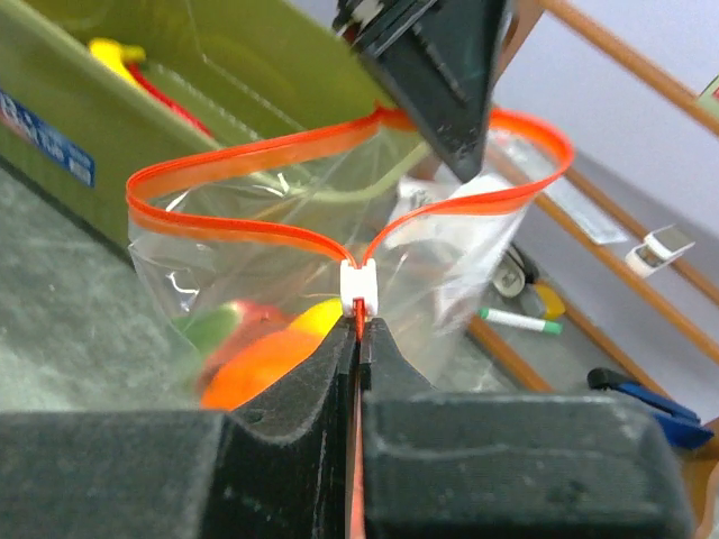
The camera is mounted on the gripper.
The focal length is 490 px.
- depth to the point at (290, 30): 508 millimetres
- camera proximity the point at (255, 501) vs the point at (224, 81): the point at (255, 501)
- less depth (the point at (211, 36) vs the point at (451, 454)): the point at (451, 454)
